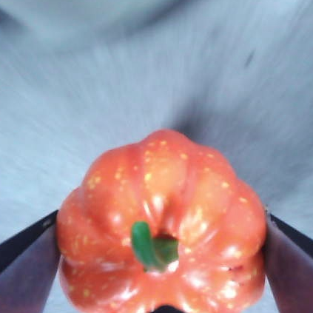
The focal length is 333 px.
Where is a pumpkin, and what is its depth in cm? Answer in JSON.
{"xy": [161, 245], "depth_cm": 9.0}
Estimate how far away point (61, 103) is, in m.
0.202
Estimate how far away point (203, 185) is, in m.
0.099
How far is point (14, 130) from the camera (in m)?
0.206
